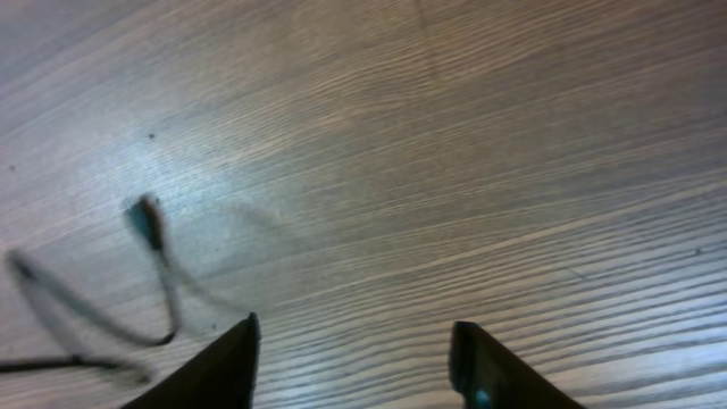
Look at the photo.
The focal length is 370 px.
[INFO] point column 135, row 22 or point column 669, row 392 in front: point column 669, row 392
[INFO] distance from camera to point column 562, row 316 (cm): 26.7
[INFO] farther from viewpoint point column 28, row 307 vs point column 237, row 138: point column 28, row 307
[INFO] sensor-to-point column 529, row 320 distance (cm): 27.2
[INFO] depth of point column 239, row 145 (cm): 30.3
